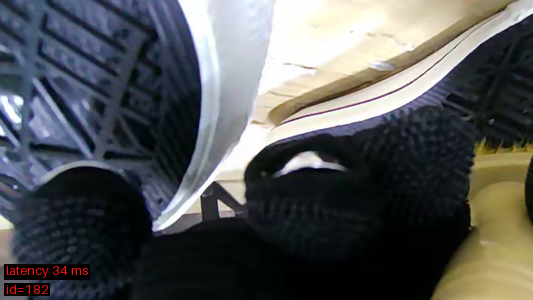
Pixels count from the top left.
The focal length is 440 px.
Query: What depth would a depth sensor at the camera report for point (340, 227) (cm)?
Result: 6.1 centimeters
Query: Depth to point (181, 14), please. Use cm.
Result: 6.9 centimeters
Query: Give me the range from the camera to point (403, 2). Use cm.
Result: 16.6 centimeters
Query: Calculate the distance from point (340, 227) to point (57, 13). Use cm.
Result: 5.7 centimeters
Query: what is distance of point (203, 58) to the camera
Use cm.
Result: 7.4 centimeters
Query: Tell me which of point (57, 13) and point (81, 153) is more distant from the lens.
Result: Point (81, 153)
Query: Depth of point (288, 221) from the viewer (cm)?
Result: 6.2 centimeters
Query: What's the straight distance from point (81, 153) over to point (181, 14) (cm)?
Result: 4.5 centimeters
